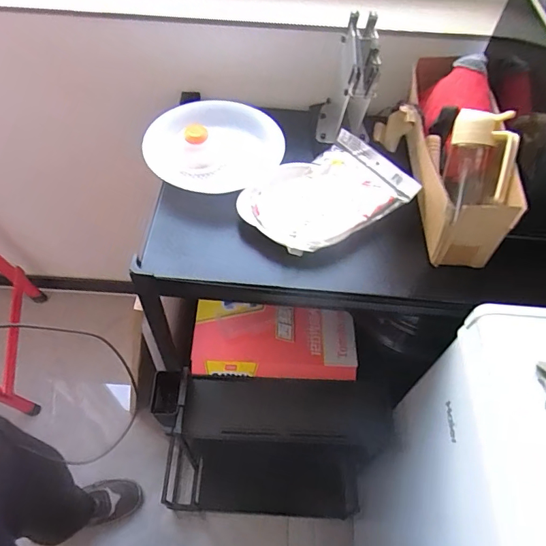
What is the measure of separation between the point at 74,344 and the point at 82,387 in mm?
144

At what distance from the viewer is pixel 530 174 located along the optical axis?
655mm

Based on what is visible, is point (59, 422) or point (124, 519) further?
point (59, 422)

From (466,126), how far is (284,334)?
0.524 m

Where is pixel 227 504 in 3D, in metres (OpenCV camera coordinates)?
(-0.119, 0.608, 1.128)

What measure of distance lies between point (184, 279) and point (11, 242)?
3.278ft

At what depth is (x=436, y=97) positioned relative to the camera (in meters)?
0.866

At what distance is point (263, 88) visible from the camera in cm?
91.7

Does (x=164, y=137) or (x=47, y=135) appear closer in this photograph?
(x=164, y=137)

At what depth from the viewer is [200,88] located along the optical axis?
922 millimetres

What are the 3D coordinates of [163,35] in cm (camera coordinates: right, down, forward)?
(-20.4, -44.1, 82.3)

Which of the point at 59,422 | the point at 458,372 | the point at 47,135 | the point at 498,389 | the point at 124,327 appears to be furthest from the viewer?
the point at 124,327

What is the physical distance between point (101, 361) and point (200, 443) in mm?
598

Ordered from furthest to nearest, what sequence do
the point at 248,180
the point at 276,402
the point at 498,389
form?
the point at 276,402 → the point at 248,180 → the point at 498,389

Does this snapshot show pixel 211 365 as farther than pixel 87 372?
No

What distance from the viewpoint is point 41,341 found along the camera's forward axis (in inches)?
56.36

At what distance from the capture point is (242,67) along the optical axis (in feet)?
2.891

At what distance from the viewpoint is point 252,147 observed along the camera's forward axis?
2.690 feet

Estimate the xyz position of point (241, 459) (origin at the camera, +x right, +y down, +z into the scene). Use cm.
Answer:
(-7.9, 46.3, 107.4)

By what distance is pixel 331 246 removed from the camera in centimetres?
70.1

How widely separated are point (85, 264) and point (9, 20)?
770mm

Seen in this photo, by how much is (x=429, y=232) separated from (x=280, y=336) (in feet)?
1.369

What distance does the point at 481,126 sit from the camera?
2.218 feet
